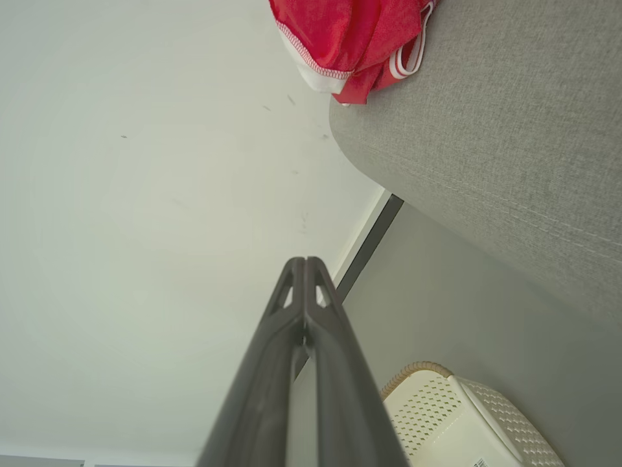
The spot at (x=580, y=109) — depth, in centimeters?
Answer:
About 14.5 cm
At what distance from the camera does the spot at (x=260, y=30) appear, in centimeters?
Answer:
About 54.6 cm
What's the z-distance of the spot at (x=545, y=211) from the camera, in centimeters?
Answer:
About 16.7 cm
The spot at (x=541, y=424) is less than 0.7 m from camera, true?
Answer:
Yep
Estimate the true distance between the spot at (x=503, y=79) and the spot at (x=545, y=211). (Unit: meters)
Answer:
About 0.082 m
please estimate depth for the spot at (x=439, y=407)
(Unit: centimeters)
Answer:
About 46.5 cm
